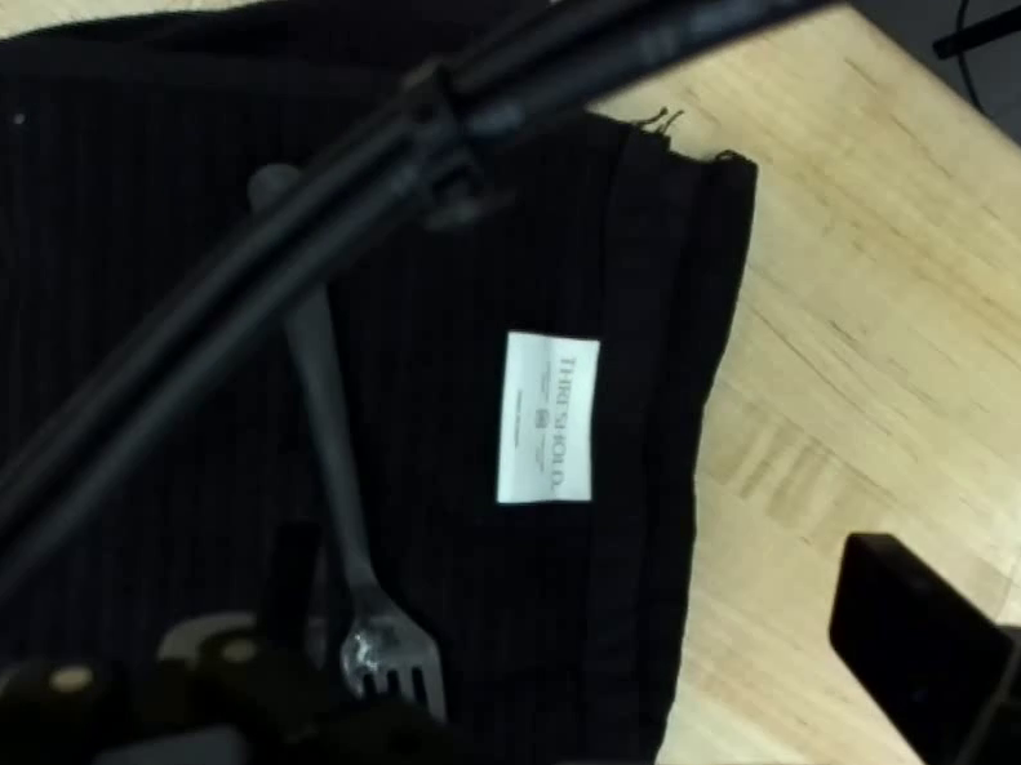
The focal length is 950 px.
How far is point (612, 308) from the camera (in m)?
0.226
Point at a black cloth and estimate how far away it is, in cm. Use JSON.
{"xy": [121, 118], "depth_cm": 20.0}
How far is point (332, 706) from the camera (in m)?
0.098
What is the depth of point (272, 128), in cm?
20.5
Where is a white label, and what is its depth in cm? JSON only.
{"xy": [546, 363], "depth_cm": 22.2}
